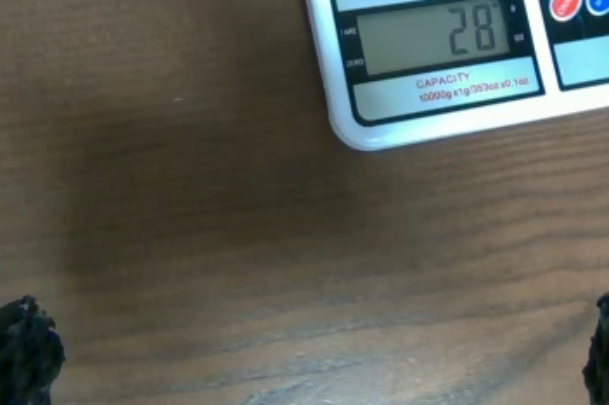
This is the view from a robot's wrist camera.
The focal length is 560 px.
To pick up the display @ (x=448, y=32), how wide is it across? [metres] That'd be about 0.019 m.
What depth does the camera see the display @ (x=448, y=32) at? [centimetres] The display @ (x=448, y=32) sits about 18.9 cm away.
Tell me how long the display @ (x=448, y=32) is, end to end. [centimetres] around 5.1 cm
